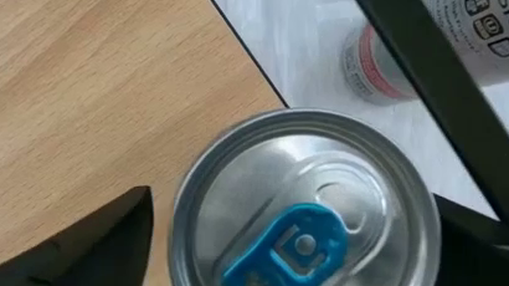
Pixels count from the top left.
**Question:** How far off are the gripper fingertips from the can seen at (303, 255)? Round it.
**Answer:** 3 centimeters

